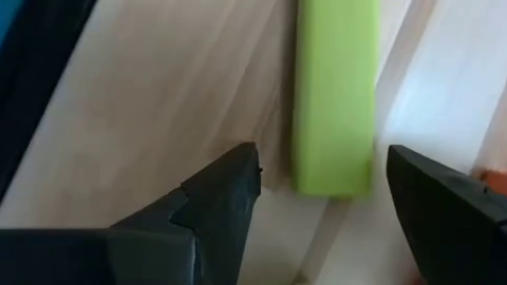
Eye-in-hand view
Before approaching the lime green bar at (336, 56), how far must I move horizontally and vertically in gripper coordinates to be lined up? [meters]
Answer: right 0.003 m, up 0.031 m
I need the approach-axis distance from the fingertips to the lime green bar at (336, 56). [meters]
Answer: 0.006 m
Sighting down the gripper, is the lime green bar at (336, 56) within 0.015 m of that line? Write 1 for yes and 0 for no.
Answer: 0
